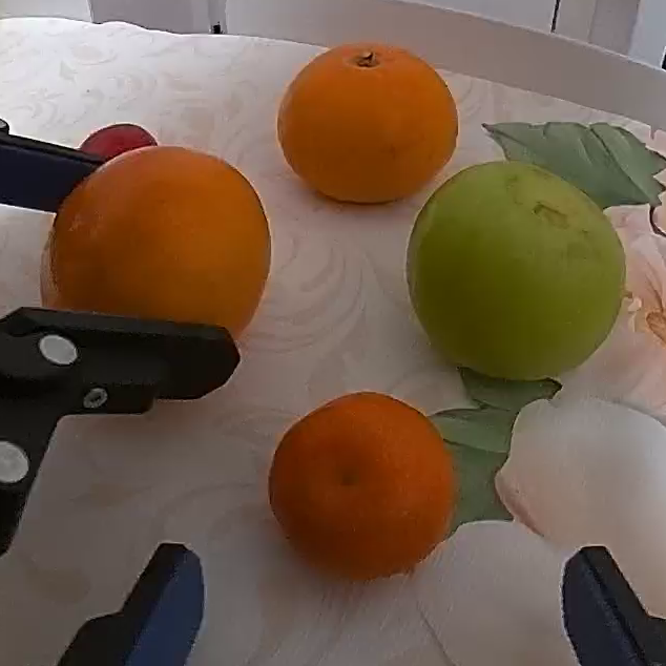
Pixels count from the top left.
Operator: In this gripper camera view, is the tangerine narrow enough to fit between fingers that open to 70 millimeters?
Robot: Yep
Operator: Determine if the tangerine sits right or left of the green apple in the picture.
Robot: Left
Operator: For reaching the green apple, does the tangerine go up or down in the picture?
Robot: Up
